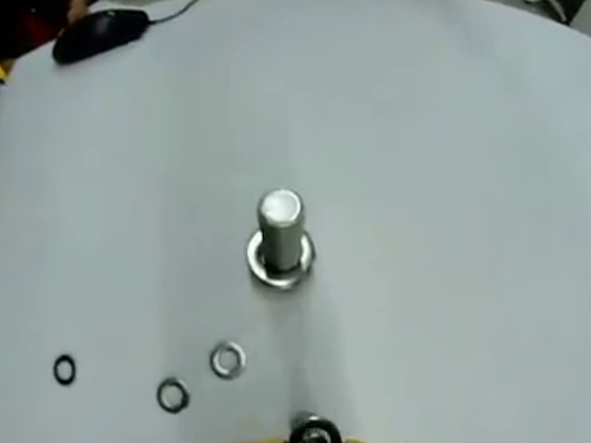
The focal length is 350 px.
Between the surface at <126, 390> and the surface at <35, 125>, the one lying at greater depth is the surface at <35, 125>.
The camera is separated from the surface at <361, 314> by 18.1 centimetres.
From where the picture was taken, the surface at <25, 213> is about 20.8 centimetres away.
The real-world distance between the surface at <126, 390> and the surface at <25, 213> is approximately 15.8 centimetres.
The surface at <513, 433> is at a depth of 15.0 centimetres.
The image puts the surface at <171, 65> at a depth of 27.3 centimetres.
